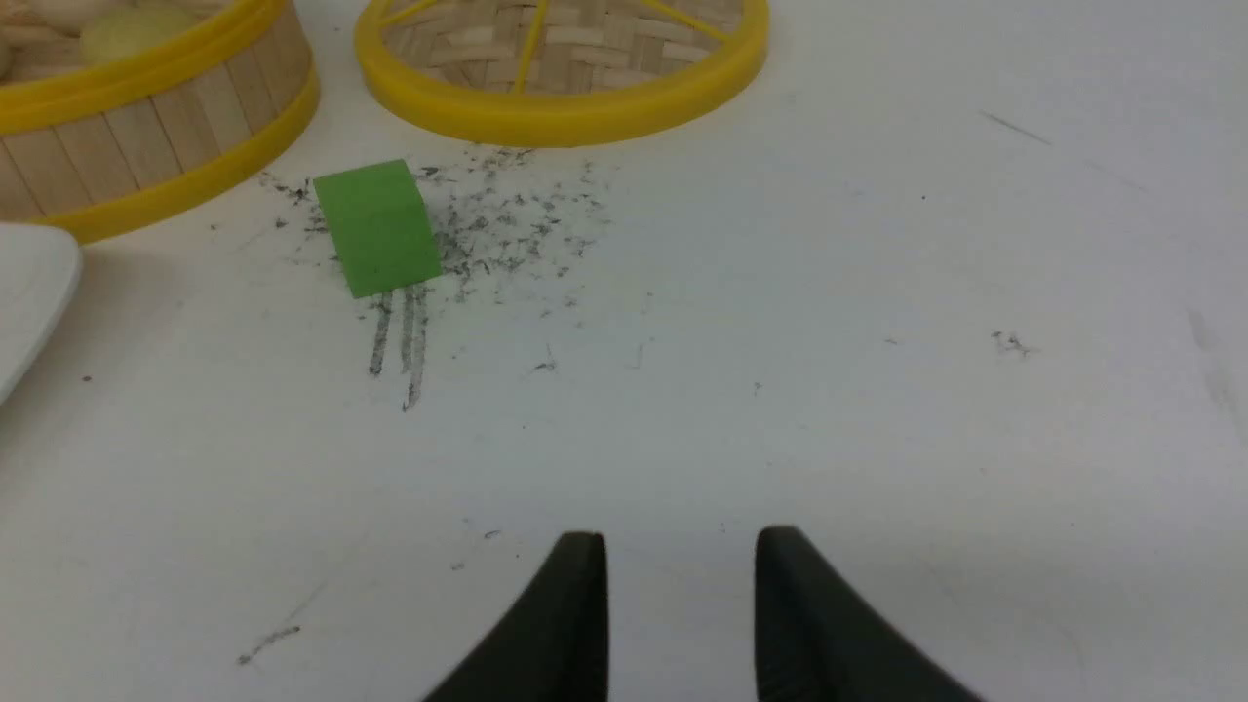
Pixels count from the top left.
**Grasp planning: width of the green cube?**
35 millimeters.

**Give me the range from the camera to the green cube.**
323 millimeters.

